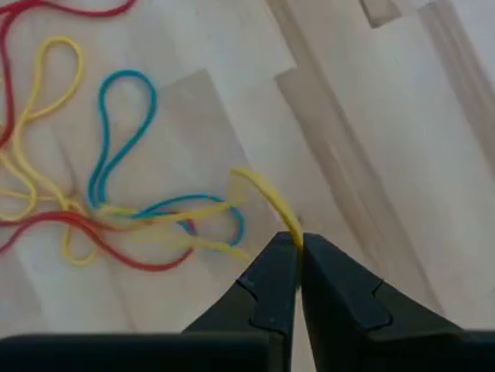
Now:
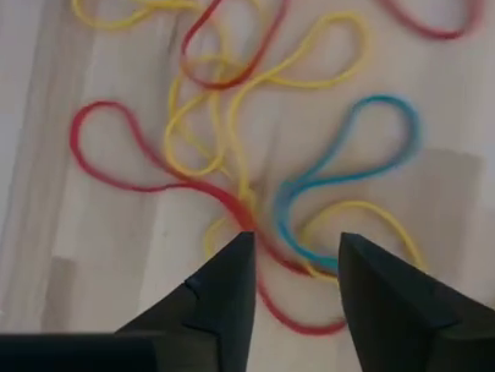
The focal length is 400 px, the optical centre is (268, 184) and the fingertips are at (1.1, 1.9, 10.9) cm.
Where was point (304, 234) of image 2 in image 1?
[128, 203]
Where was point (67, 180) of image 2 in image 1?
out of view
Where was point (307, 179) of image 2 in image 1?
[105, 164]
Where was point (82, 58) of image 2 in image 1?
out of view
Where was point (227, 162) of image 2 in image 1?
[41, 190]
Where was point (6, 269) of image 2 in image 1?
out of view
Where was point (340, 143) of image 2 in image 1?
[109, 125]
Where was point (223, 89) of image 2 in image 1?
[3, 144]
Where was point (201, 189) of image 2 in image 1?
[36, 221]
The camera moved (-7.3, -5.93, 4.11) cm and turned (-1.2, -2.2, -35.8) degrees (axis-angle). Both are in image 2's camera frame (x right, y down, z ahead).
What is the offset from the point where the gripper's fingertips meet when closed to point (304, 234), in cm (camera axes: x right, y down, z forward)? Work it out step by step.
Same point in image 1: (128, 203)
Lens distortion: small
Without the rotation = (128, 203) rotated by (1.2, 2.2, 35.8) degrees = (162, 115)
Shift in x = 162 - 304 = -142 px
Pixels from centre = 162 - 268 = -106 px
Depth = (focal length * move right - pixels from centre * move ahead) / shift = (400 * (-7.3) - (-106) * 4.11) / (-142) = (-2920 - (-435.66)) / (-142) = -2484.34 / (-142) = 17.5 cm
Right of the camera = (x - centre x) * depth / focal length = (304 - 268) * 17.5 / 400 = 1.6 cm
Down from the camera = (y - centre y) * depth / focal length = (234 - 184) * 17.5 / 400 = 2.2 cm
From the fingertips = (right, down, depth) - fingertips = (1.6, 2.2, 17.5) - (1.1, 1.9, 10.9) = (0.5, 0.3, 6.6) cm
Is that point where the fingertips would close? no
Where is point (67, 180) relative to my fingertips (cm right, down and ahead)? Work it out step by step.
Same point in image 1: out of view, so can't triangulate
Depth: about 17.9 cm
Right of the camera = (x - centre x) * depth / focal length = (67 - 268) * 17.9 / 400 = -9.0 cm
Down from the camera = (y - centre y) * depth / focal length = (180 - 184) * 17.9 / 400 = -0.2 cm
From the fingertips = (right, down, depth) - fingertips = (-9.0, -0.2, 17.9) - (1.1, 1.9, 10.9) = (-10.1, -2.1, 7.0) cm
Is that point where the fingertips would close? no
